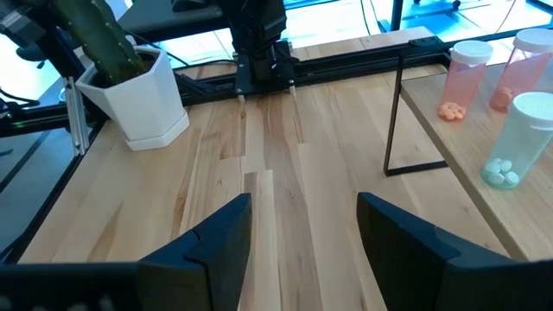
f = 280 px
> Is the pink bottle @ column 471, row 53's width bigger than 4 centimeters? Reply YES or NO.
NO
